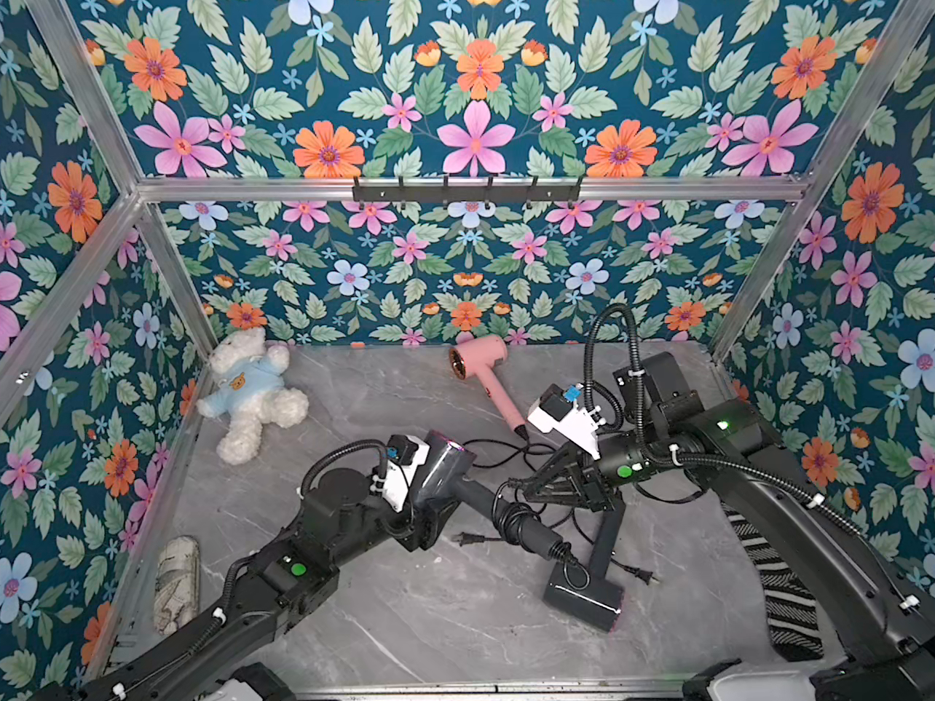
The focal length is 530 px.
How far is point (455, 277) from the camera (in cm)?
112.6
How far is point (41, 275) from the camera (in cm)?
76.4
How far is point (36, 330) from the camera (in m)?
0.71
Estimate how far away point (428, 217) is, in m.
1.01
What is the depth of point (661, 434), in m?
0.56
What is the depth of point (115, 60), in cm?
80.1
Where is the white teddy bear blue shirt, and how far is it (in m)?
(247, 371), 1.067 m
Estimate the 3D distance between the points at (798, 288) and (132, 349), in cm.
125.8
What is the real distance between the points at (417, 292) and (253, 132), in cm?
43.1
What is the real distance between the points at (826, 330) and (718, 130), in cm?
39.5
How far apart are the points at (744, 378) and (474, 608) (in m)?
0.80
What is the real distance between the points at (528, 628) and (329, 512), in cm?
45.8
